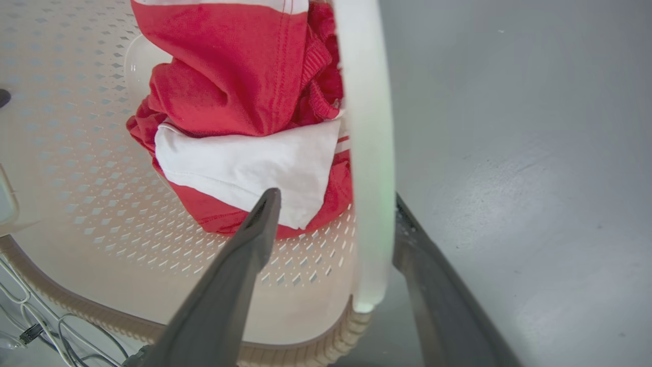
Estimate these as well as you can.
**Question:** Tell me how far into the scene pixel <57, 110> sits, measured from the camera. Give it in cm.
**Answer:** Around 22.6 centimeters

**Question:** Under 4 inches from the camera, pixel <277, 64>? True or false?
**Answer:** False

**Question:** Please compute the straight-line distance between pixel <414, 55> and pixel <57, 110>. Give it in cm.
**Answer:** Around 33.4 centimeters

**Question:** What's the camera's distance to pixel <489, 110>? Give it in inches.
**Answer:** Around 8.7 inches

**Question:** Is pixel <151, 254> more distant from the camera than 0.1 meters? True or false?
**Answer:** True

